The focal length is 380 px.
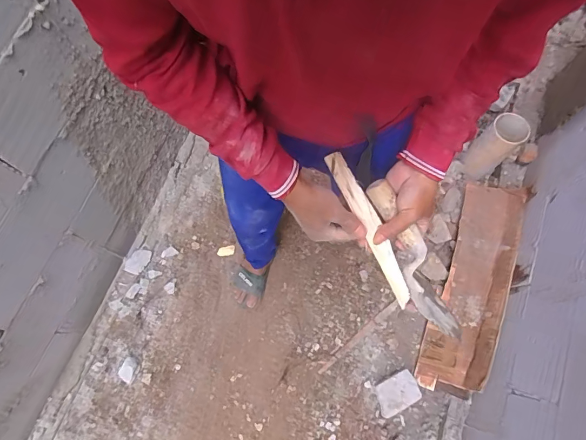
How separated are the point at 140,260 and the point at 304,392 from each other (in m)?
0.72

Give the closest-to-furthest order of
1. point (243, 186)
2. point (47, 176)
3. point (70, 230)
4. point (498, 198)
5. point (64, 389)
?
point (243, 186) < point (47, 176) < point (70, 230) < point (64, 389) < point (498, 198)

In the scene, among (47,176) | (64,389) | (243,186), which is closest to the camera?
(243,186)

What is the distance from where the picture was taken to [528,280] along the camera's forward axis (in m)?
1.14

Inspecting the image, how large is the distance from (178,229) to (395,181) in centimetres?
103.9

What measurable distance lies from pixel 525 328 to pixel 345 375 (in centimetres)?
56.2

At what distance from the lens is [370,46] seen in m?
0.31

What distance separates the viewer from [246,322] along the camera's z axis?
131.4 cm

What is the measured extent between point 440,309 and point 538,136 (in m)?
1.17

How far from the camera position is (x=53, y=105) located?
0.79 meters

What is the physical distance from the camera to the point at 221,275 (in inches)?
53.33

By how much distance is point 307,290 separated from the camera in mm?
1350

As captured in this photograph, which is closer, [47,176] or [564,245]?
[47,176]

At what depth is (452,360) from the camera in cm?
126.0

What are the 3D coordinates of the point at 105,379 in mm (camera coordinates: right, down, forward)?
(-618, 525, 1250)

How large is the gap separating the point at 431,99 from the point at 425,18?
202mm

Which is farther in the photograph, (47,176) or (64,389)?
(64,389)

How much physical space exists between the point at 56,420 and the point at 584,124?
1.86 m

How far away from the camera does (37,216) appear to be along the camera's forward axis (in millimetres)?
861

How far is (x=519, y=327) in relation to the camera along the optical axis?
43.19 inches

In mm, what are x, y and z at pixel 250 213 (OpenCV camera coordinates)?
(-91, -14, 810)

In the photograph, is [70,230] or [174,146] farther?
[174,146]

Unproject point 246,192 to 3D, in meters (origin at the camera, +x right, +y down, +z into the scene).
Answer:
(-0.092, -0.054, 0.750)
